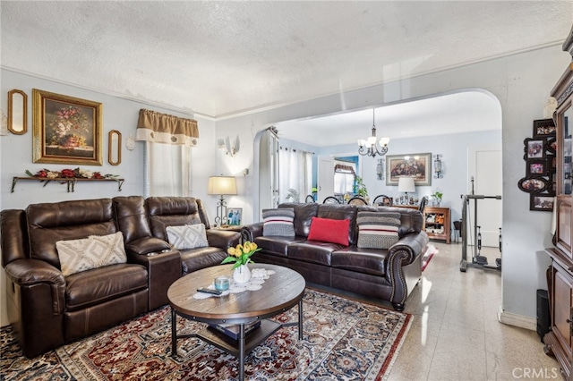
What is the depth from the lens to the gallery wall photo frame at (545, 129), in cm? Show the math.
Edges: (532, 128), (555, 128)
Physical span parallel to the image plane ≈ 19.6 cm
Apparent span = 555 − 532 = 23 px
Focal length ≈ 280 px
Depth = focal length × physical span ÷ apparent span = 280 × 19.6 ÷ 23 = 238.6 cm
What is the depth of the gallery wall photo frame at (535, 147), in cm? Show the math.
Edges: (533, 138), (533, 159)
Physical span parallel to the image plane ≈ 17.7 cm
Apparent span = 159 − 138 = 21 px
Depth = focal length × physical span ÷ apparent span = 280 × 17.7 ÷ 21 = 236.0 cm
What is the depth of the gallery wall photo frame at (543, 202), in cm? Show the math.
Edges: (529, 203), (553, 203)
Physical span parallel to the image plane ≈ 21.1 cm
Apparent span = 553 − 529 = 24 px
Depth = focal length × physical span ÷ apparent span = 280 × 21.1 ÷ 24 = 246.2 cm
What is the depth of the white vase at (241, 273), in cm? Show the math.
Edges: (241, 264), (241, 284)
Physical span parallel to the image plane ≈ 15.2 cm
Apparent span = 284 − 264 = 20 px
Depth = focal length × physical span ÷ apparent span = 280 × 15.2 ÷ 20 = 212.8 cm
